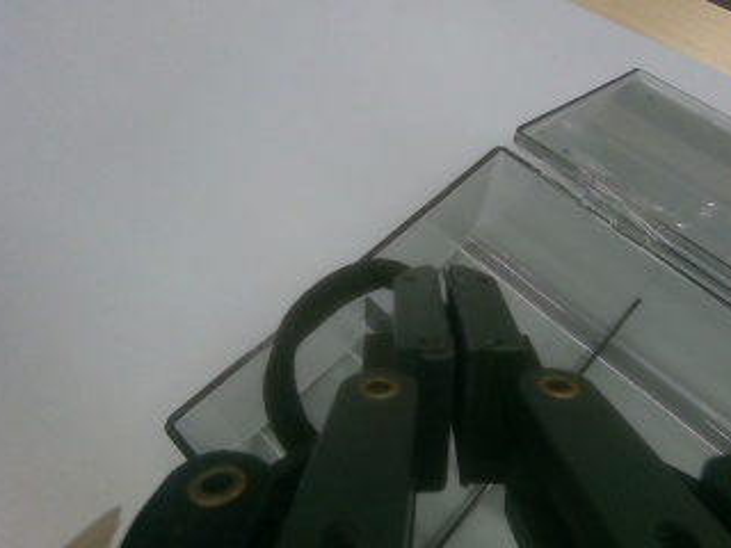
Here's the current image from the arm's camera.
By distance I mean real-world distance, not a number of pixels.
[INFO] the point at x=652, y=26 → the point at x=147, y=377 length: 0.317 metres
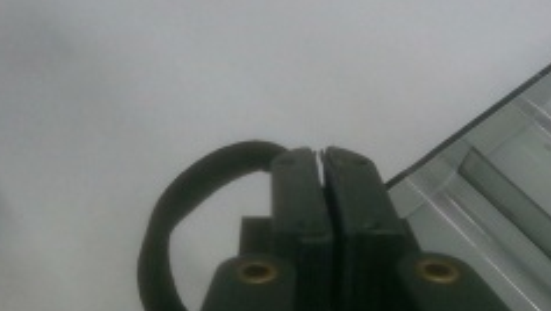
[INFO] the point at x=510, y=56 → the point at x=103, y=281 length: 0.199 metres
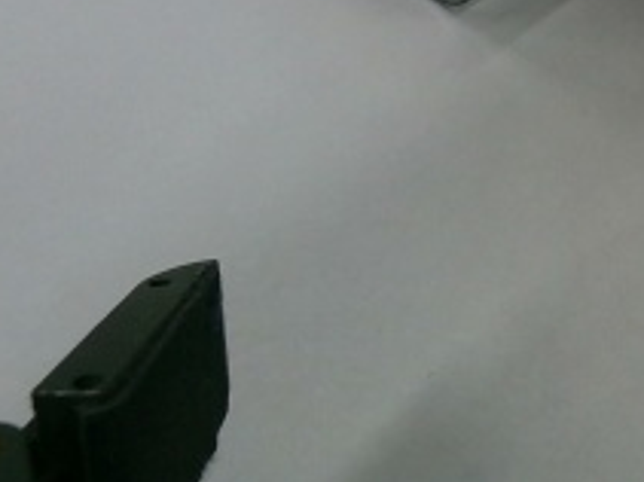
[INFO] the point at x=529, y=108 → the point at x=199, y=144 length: 0.098 metres
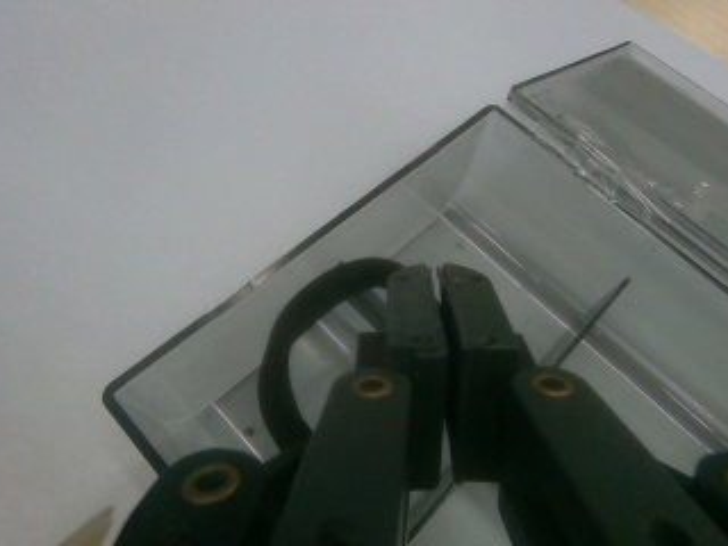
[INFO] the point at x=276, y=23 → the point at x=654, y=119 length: 0.167 metres
